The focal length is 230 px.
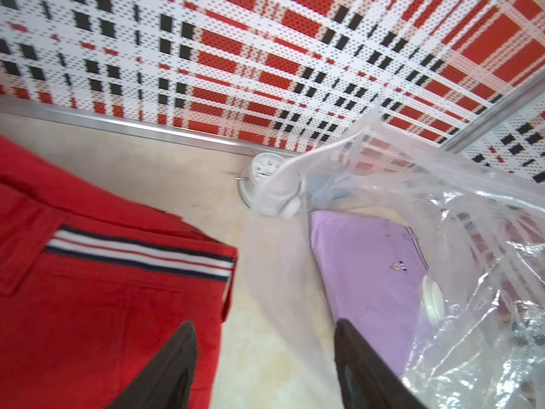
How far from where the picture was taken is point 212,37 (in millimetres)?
369

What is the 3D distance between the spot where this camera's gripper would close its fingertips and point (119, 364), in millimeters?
105

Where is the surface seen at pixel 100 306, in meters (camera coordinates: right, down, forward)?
(-0.109, 0.061, 0.143)

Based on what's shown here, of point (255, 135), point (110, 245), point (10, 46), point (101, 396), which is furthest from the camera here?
point (255, 135)

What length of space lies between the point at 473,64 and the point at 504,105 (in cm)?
18.0

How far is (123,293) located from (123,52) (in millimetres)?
384

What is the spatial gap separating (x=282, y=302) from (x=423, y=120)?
56.6cm

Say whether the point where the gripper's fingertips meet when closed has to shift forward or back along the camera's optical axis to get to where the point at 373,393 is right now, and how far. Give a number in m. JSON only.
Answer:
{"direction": "back", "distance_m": 0.033}

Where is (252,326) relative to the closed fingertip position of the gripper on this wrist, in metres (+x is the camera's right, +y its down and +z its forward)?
(-0.027, 0.120, 0.245)

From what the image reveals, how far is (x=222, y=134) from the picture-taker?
54.1 centimetres

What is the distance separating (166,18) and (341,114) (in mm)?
400

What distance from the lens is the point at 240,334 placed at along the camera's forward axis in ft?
1.081

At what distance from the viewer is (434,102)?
564 mm

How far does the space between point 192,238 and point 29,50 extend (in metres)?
0.419

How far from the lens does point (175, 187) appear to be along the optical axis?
0.399 m

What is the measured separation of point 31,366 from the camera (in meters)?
0.120

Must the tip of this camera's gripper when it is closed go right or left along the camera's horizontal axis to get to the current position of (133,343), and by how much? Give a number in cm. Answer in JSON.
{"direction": "left", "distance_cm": 8.4}

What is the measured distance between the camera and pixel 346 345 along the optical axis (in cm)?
8.2

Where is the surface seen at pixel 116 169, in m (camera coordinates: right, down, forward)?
(-0.259, -0.054, 0.370)

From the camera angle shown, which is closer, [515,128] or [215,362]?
[215,362]

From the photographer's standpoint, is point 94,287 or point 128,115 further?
point 128,115

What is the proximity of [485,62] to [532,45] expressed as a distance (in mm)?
81

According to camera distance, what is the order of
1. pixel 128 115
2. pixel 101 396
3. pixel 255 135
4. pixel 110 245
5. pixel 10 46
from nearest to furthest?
1. pixel 101 396
2. pixel 110 245
3. pixel 10 46
4. pixel 128 115
5. pixel 255 135

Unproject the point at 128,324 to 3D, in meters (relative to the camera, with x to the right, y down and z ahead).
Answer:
(-0.092, 0.072, 0.144)

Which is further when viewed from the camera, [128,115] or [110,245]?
[128,115]

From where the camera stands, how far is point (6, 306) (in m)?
0.126

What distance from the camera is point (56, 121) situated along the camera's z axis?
0.378 m
